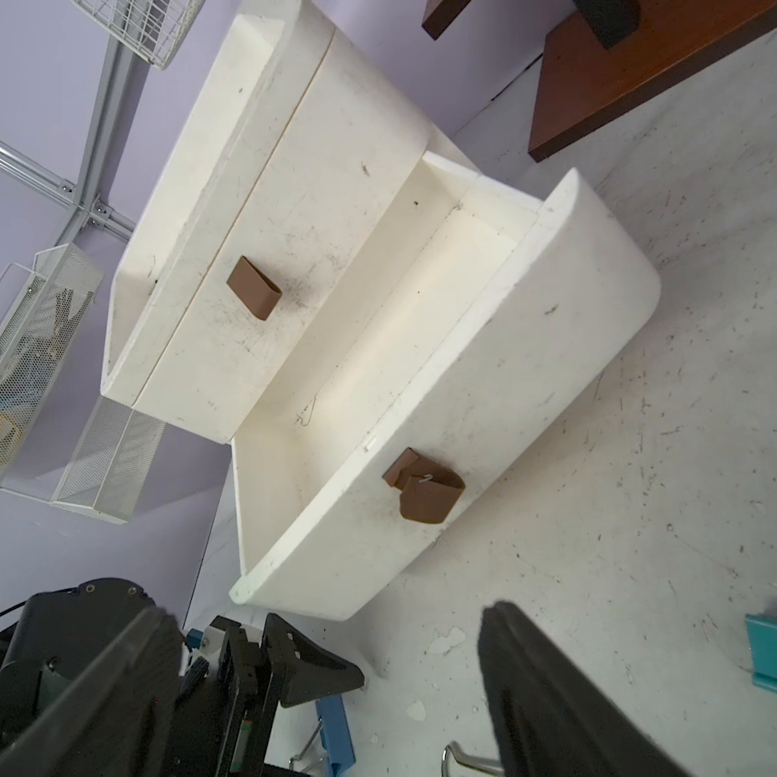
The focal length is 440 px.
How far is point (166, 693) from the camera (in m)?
0.092
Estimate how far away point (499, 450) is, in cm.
22.1
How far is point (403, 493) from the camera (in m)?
0.211
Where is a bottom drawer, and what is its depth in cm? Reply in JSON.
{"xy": [476, 319], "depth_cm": 18.5}
